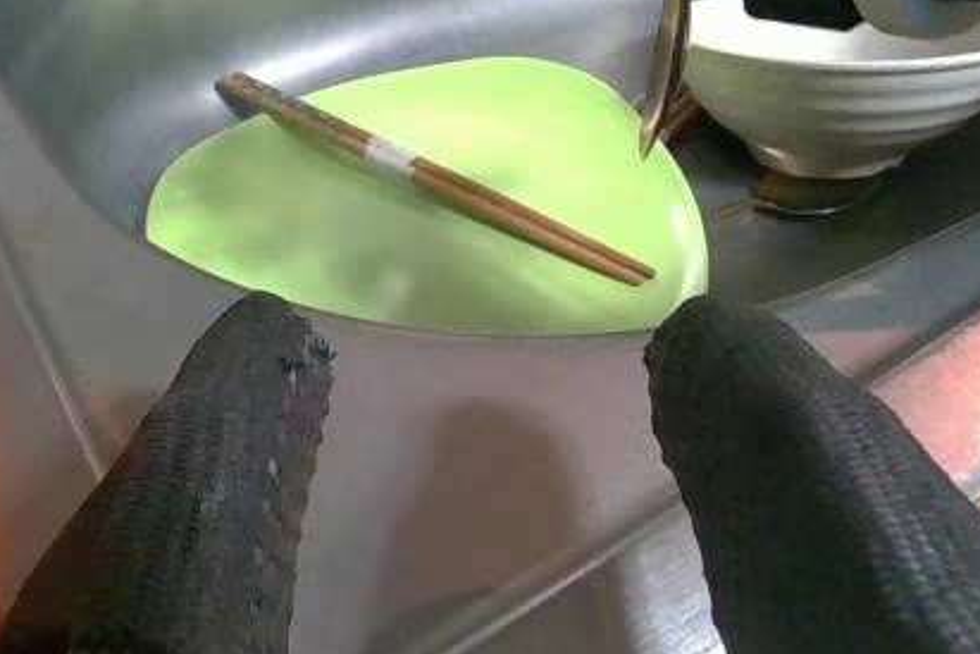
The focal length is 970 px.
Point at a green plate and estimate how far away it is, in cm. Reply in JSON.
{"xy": [256, 208], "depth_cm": 39.8}
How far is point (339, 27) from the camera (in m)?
0.481
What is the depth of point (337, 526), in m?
0.115
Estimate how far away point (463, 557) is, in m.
0.113
